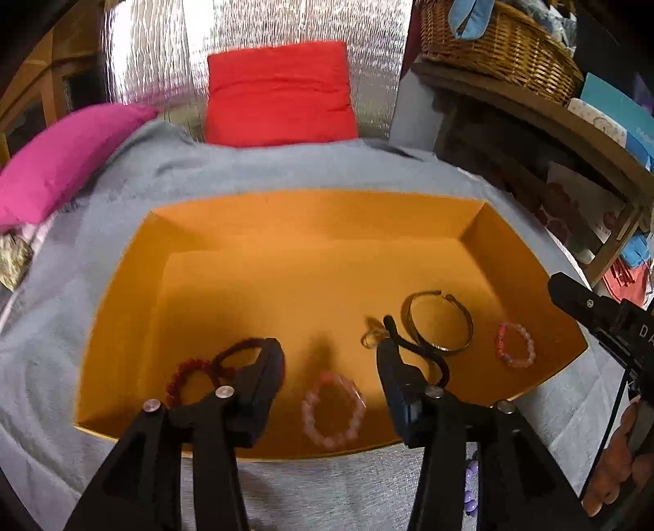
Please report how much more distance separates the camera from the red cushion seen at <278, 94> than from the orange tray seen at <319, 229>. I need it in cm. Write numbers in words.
twenty-six centimetres

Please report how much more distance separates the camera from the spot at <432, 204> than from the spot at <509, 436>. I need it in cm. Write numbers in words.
nineteen centimetres

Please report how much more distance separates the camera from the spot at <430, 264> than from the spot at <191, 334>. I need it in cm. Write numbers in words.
seven centimetres

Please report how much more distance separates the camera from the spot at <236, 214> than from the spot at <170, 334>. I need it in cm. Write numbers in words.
four centimetres

